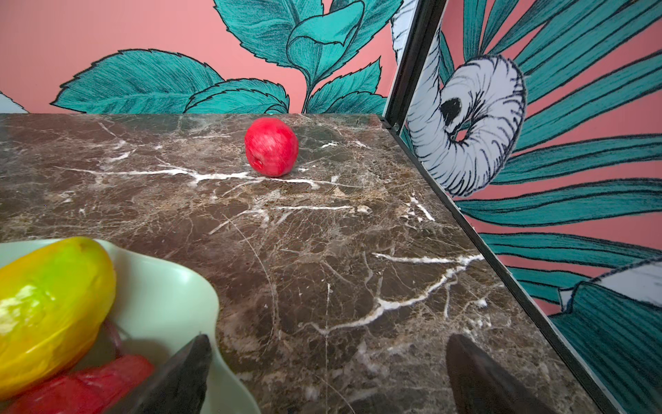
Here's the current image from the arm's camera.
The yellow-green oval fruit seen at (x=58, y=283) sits 0.119 m from the gripper's fingertips.
